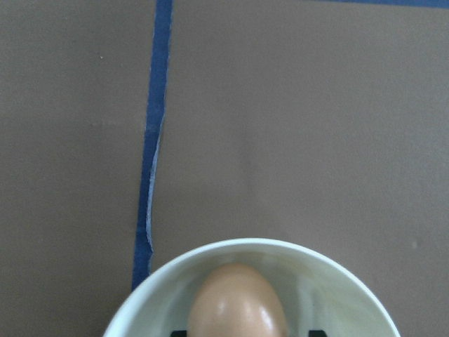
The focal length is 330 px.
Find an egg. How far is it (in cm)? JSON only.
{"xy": [236, 303], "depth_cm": 13.7}
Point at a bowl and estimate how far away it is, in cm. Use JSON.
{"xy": [323, 298], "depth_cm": 16.0}
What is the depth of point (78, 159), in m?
0.179
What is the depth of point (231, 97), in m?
0.182
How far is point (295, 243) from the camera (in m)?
0.174
